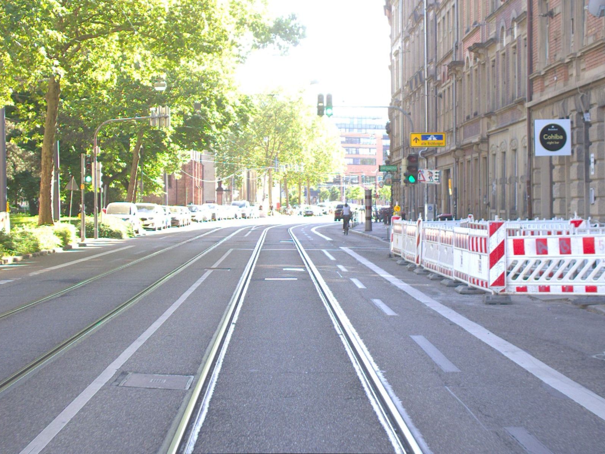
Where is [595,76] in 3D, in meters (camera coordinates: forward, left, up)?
(30.58, -6.89, 3.50)

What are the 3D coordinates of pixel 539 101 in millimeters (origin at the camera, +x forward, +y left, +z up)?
(37448, -6822, 3576)

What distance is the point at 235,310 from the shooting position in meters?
18.2

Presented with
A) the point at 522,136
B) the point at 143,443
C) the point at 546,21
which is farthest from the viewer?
the point at 522,136

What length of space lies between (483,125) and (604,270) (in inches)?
1109

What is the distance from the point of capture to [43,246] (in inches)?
1490

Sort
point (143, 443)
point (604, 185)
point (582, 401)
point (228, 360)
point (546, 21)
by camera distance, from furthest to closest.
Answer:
1. point (546, 21)
2. point (604, 185)
3. point (228, 360)
4. point (582, 401)
5. point (143, 443)

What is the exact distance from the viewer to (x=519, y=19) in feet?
138

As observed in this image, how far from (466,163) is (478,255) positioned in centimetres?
3101

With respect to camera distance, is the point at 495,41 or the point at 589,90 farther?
the point at 495,41

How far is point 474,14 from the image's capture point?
174 ft

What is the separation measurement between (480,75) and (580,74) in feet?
57.8

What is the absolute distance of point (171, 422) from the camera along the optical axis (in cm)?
897

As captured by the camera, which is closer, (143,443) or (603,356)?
(143,443)

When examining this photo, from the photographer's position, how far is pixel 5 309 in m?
18.0

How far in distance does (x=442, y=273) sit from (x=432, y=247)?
121 inches

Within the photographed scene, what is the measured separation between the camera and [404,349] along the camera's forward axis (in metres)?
13.2

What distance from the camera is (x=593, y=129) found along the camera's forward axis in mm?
32162

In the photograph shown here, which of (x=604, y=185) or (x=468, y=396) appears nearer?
(x=468, y=396)

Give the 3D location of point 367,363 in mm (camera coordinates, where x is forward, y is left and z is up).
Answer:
(12288, -617, -1281)

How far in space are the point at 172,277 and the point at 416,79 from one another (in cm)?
5265

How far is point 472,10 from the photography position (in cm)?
5303

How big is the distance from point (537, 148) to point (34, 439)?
32.7 m
